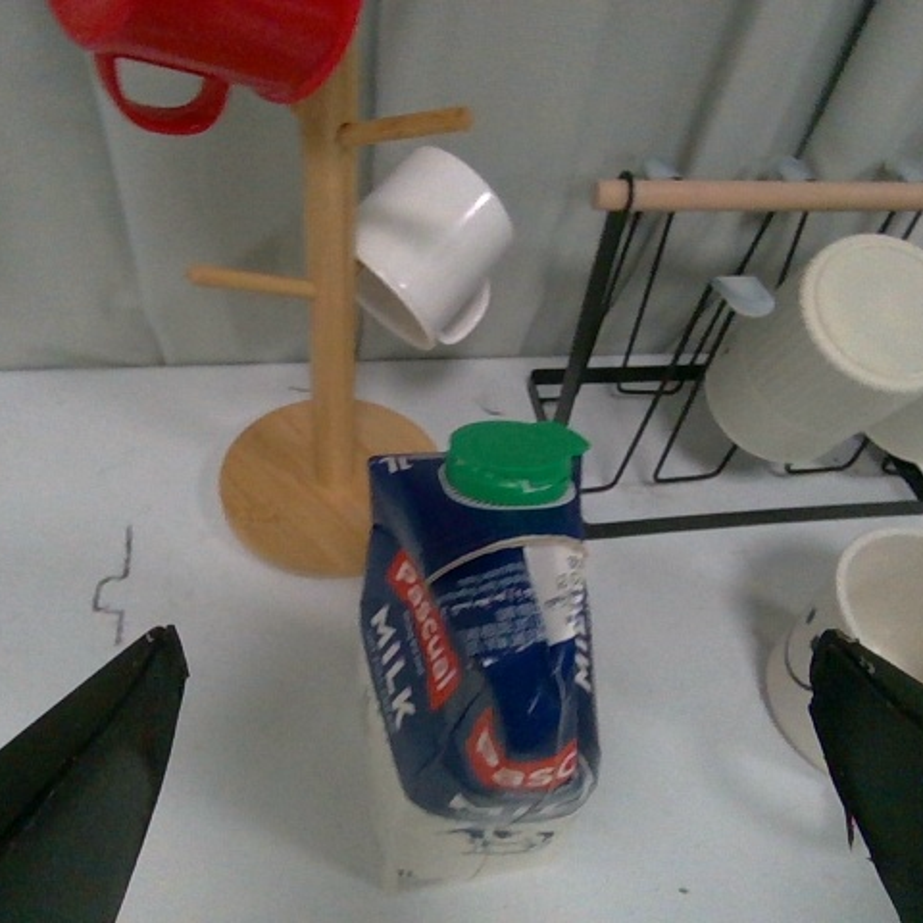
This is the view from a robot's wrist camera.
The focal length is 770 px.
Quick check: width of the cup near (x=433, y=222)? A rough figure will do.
~8 centimeters.
